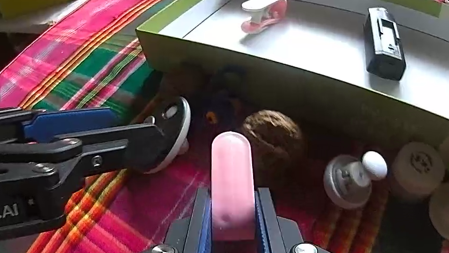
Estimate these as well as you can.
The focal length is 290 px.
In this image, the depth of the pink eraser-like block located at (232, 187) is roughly 5 inches.
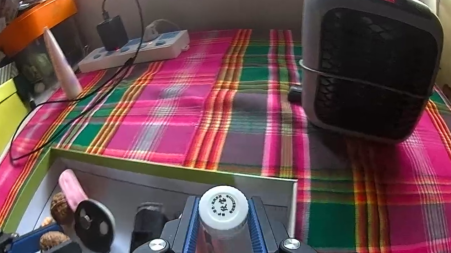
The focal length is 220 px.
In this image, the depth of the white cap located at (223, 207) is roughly 4 inches.
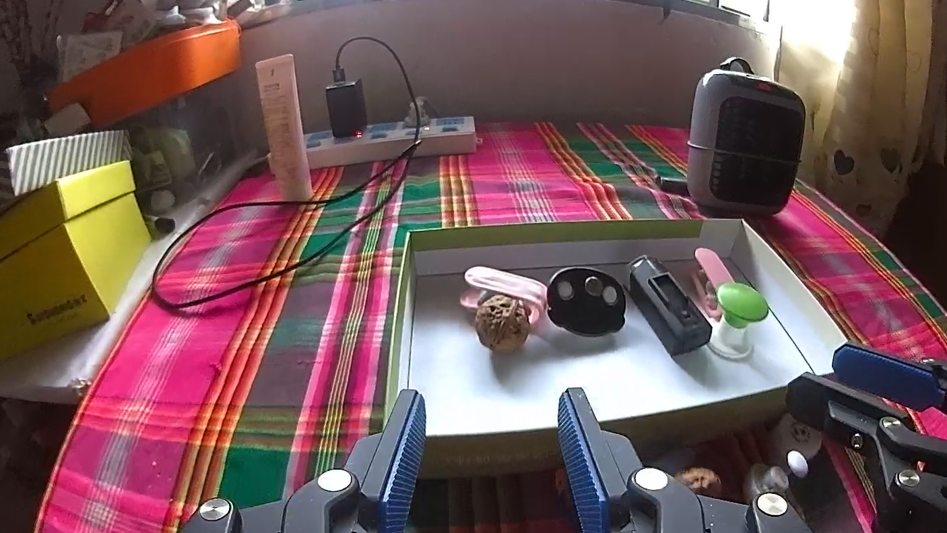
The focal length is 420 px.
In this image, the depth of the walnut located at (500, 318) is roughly 8 inches.
